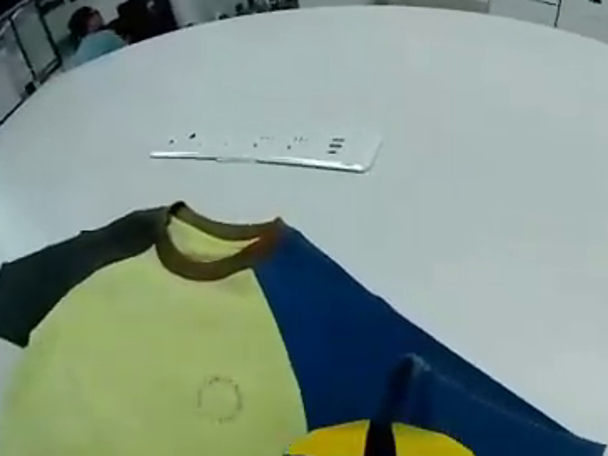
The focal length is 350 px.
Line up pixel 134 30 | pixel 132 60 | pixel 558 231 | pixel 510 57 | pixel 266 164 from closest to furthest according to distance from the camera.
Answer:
1. pixel 558 231
2. pixel 266 164
3. pixel 510 57
4. pixel 132 60
5. pixel 134 30

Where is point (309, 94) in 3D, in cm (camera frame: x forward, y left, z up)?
(44.6, -0.2, 17.7)

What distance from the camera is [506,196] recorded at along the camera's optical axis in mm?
270

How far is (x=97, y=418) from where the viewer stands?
216 millimetres

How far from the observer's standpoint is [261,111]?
0.441 meters

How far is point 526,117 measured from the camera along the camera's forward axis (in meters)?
0.340

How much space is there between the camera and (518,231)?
245 millimetres

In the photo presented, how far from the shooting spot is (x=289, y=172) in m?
0.345

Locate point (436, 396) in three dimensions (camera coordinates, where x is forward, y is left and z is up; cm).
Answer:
(17.6, -7.4, -9.8)

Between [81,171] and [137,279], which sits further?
[81,171]

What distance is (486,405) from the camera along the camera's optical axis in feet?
0.528

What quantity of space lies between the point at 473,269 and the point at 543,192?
0.117 meters

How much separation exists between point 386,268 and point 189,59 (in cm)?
67.8

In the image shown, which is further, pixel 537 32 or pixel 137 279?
pixel 537 32

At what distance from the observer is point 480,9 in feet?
9.829

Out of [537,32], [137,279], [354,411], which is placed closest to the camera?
[354,411]

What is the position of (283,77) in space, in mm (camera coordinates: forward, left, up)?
(502, 39, 227)

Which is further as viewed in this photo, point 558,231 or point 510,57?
point 510,57

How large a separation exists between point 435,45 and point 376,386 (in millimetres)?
539

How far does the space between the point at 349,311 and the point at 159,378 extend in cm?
14.9

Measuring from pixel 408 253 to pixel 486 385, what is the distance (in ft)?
0.376

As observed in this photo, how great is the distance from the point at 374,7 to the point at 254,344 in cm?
79.5

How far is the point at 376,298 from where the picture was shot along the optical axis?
9.15 inches
